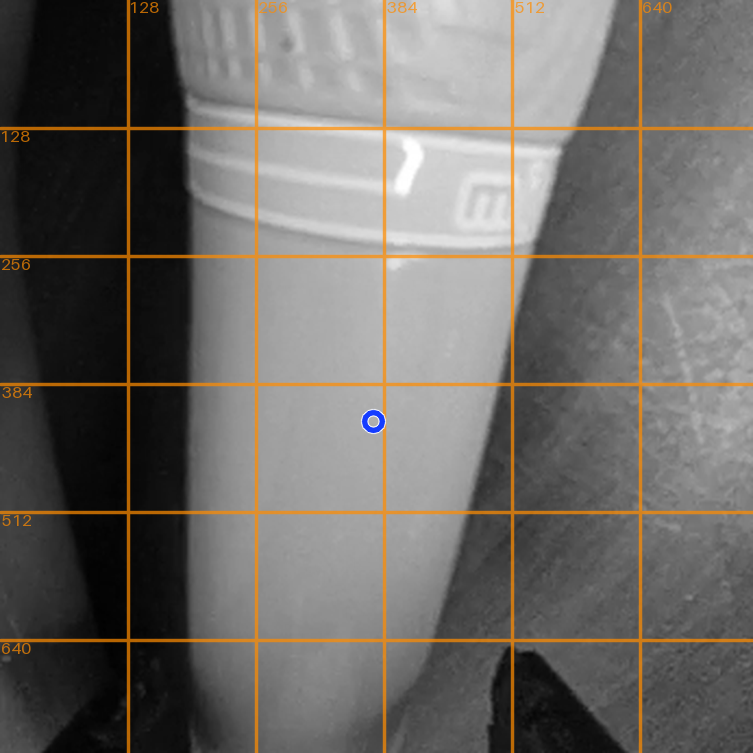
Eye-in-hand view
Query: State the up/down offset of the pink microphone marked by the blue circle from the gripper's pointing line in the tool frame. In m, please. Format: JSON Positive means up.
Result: {"up_m": 0.051}
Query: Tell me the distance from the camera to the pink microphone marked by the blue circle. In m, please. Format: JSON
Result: {"estimate_m": 0.064}
